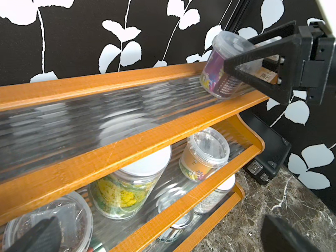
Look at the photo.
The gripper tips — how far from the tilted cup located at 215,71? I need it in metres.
0.224 m
